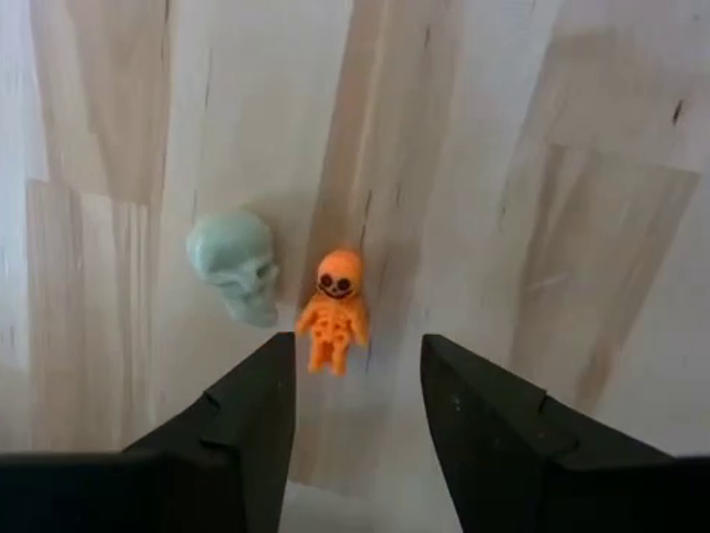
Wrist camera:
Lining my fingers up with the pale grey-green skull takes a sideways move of 0.031 m to the left.
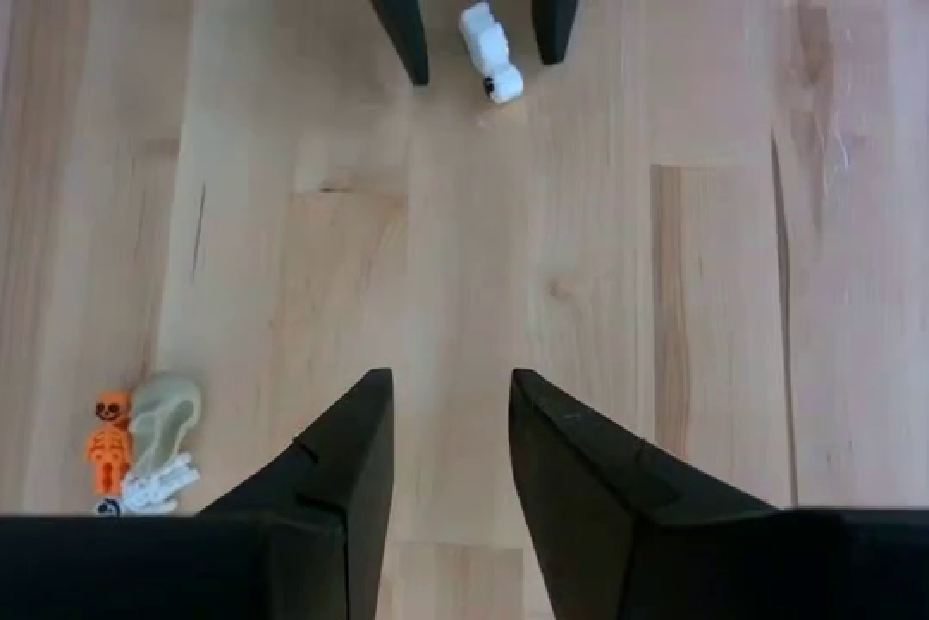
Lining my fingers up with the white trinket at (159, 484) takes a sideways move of 0.092 m to the left.
